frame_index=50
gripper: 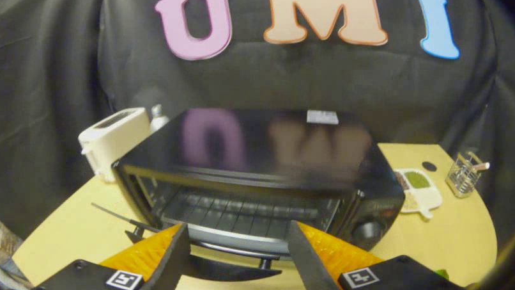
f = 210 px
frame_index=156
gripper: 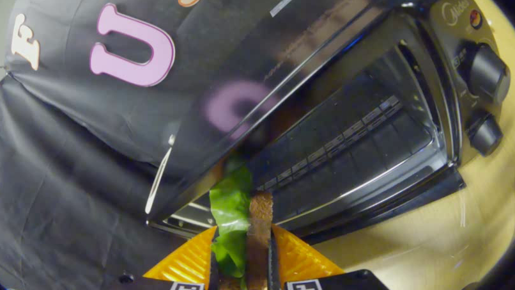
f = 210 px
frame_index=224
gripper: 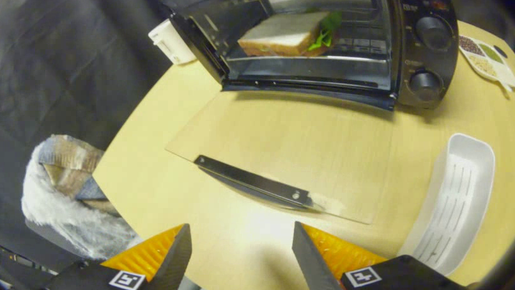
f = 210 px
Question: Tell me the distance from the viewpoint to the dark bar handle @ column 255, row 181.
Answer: 23.1 cm

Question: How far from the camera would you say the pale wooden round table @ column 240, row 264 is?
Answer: 20.7 cm

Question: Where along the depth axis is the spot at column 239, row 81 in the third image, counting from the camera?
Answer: 33.0 cm

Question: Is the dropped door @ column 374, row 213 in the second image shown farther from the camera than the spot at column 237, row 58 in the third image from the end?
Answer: no

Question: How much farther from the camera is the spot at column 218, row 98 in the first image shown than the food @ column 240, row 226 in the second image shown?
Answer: 57.3 cm

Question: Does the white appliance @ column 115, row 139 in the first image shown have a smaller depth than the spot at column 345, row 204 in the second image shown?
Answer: no

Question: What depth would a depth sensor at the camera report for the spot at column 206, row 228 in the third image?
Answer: 24.9 cm

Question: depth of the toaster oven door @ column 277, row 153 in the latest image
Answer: 27.5 cm

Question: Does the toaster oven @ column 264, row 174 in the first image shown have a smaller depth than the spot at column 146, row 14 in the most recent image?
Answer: yes

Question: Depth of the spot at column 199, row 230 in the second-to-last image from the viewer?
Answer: 18.7 cm

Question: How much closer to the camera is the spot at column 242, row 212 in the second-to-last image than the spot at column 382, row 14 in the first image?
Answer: 28.2 cm

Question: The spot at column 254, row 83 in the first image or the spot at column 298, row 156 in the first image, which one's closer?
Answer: the spot at column 298, row 156 in the first image

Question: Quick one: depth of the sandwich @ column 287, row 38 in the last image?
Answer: 21.8 cm

